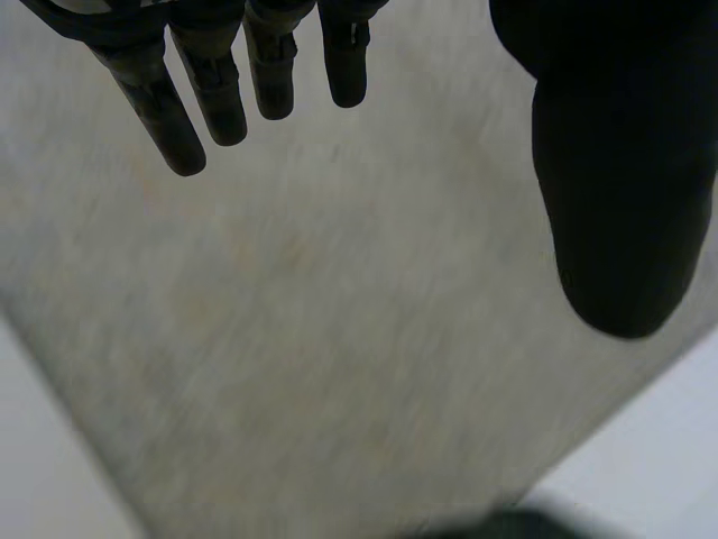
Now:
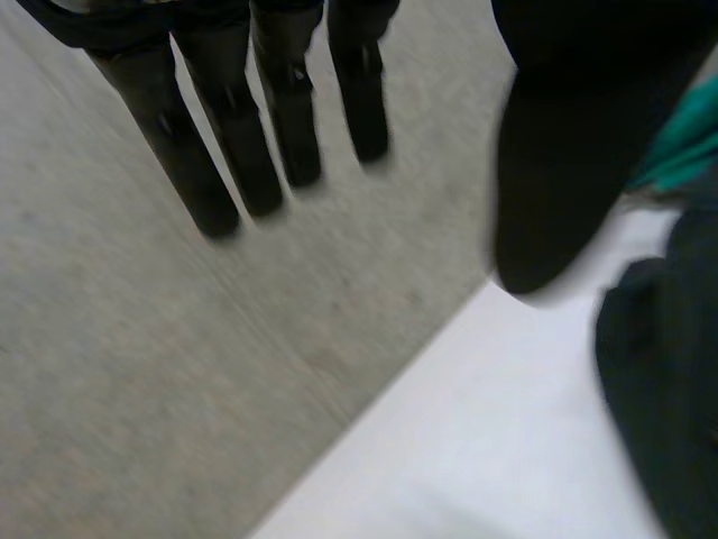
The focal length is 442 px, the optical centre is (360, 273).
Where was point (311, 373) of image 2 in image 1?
[589, 330]
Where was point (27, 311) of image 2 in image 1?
[333, 233]
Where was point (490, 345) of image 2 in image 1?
out of view
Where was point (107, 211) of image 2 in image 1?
[400, 145]
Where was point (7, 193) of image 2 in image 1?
[321, 124]
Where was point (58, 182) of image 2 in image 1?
[361, 115]
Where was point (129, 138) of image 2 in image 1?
[421, 76]
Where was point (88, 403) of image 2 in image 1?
[378, 327]
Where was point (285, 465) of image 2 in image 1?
[559, 425]
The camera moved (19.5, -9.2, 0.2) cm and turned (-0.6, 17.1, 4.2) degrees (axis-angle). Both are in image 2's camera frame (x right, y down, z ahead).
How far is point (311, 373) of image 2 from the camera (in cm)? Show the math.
In image 1: (589, 330)
Lens distortion: small
Corrected for the turn = (589, 330) rotated by (0.6, -17.1, -4.2) degrees = (443, 309)
Parallax in x = 443 - 311 = 132 px
Pixels from centre = 443 - 360 = 83 px
Depth = (focal length * move right - pixels from centre * move ahead) / parallax = (442 * 19.5 - 83 * 0.2) / 132 = (8619 - 16.6) / 132 = 8602.4 / 132 = 65.2 cm
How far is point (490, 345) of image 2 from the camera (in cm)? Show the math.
In image 1: out of view, so can't triangulate
Depth by eye: about 57.4 cm
